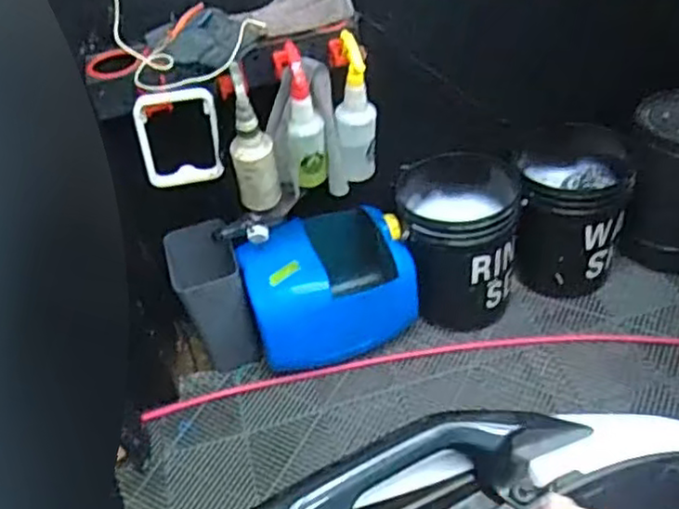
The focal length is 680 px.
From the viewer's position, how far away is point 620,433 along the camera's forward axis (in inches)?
27.41

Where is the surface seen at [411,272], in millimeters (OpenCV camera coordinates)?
(169, 43, 1606)

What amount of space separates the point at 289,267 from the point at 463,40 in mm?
690

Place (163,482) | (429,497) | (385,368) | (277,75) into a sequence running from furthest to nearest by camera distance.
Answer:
(385,368), (163,482), (277,75), (429,497)

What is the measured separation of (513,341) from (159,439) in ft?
2.936

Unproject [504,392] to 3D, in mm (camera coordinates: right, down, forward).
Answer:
(391, 326, 1608)

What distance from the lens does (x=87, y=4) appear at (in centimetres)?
123.4

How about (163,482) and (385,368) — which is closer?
(163,482)

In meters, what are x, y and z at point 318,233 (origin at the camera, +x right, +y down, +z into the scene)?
(-0.054, -0.052, 1.696)

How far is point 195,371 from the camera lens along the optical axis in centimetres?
168.5

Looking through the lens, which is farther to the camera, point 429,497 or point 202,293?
point 202,293

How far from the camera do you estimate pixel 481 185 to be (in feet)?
5.822

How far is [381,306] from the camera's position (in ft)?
5.332

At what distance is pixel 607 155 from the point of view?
1.741 m

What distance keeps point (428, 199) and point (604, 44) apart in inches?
22.58

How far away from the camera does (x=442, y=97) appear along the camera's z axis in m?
1.675

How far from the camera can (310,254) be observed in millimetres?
1591

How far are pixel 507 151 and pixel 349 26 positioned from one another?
59.3 centimetres

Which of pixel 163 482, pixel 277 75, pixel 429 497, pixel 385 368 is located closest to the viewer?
pixel 429 497

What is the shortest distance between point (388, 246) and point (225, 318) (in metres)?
0.420

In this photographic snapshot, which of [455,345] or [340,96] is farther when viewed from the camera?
[455,345]

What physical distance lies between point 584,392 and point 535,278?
1.022 feet

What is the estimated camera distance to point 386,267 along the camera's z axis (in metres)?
1.598
